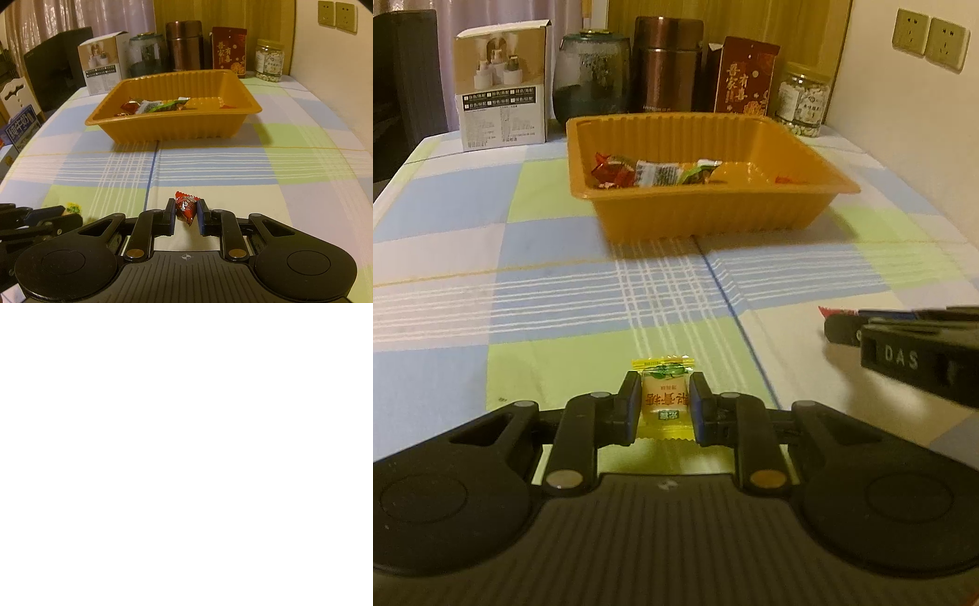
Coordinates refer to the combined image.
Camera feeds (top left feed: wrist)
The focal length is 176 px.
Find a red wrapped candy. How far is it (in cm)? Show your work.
Pixel: (185, 208)
Endpoints: (180, 220), (188, 194)
Span in pixels = sqrt((188 - 180)**2 + (220 - 194)**2) = 27 px
Real span ~ 2.2 cm
Depth = focal length * real span / span in pixels = 176 * 2.2 / 27 = 14.3 cm
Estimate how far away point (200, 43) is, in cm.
42.6
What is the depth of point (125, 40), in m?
0.43
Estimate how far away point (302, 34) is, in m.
0.38
